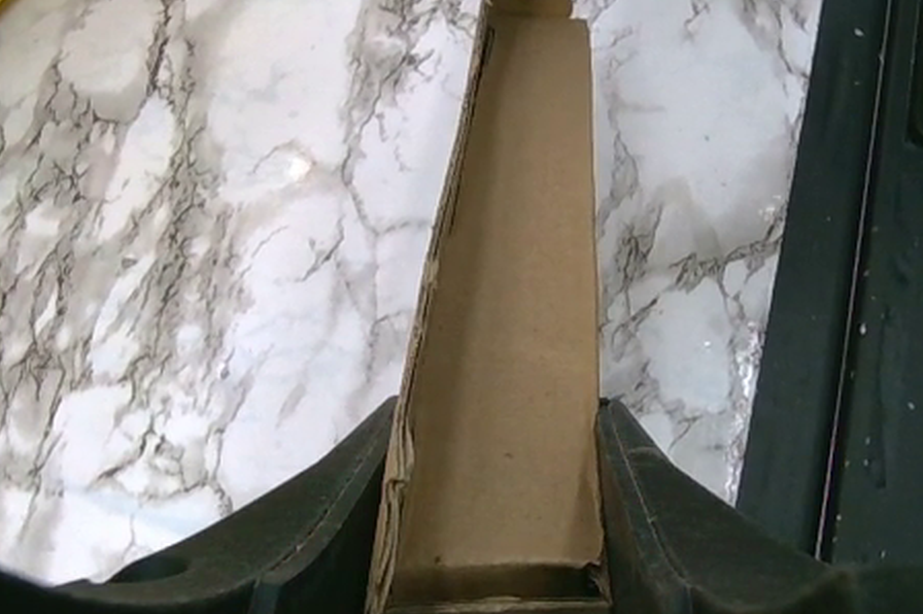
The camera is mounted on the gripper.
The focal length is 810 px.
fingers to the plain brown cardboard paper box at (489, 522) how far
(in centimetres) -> I estimate 4 cm.
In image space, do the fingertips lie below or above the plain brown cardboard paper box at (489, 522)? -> In the photo, the fingertips are above the plain brown cardboard paper box at (489, 522).
